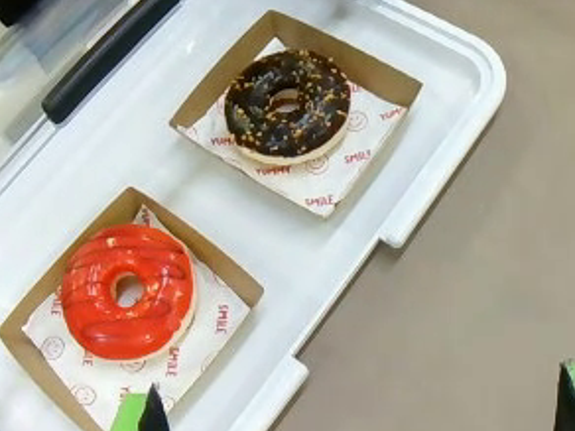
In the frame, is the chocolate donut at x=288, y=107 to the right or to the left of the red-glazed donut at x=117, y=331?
right
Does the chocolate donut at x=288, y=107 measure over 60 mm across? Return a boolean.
true
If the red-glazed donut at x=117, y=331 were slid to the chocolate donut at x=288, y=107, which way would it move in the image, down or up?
up
